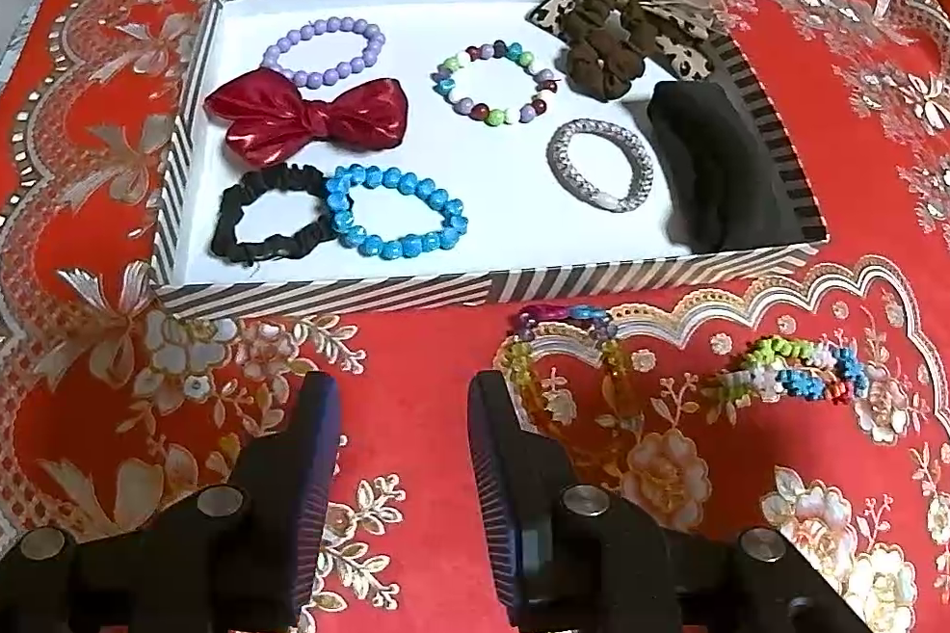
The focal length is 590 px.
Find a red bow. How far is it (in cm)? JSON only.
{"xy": [274, 121], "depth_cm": 30.4}
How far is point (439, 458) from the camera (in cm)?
23.8
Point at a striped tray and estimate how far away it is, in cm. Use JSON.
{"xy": [194, 301], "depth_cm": 24.8}
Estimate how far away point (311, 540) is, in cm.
8.3
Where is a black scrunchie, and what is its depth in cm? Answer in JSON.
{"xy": [306, 178], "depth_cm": 29.7}
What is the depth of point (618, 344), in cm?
26.3
